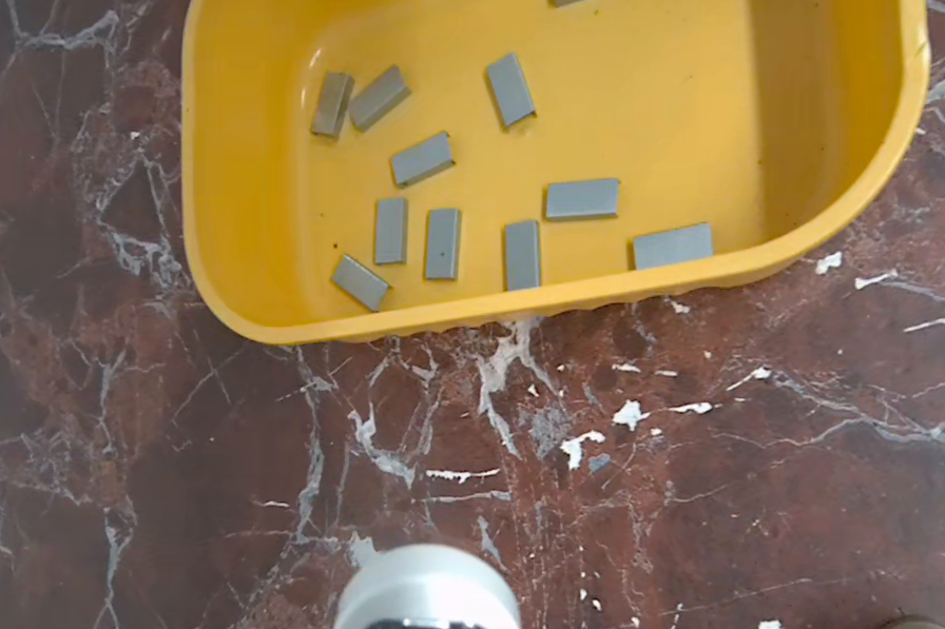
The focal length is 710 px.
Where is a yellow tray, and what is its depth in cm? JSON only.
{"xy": [734, 83], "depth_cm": 25.7}
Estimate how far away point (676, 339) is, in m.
0.262
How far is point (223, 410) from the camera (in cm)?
34.7
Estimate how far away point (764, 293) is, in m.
0.251
